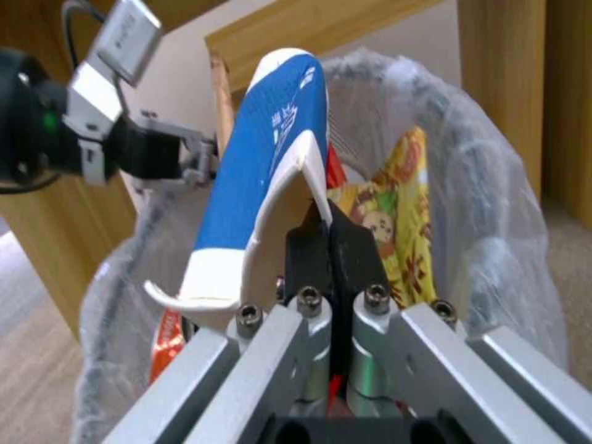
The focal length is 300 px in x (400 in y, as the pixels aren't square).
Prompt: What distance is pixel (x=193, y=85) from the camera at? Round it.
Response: 126 cm, roughly.

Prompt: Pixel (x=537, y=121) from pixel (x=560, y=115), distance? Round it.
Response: About 10 cm, straight-line.

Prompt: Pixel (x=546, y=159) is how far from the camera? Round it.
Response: Depth: 67 cm.

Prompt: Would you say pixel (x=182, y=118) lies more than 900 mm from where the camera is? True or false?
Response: true

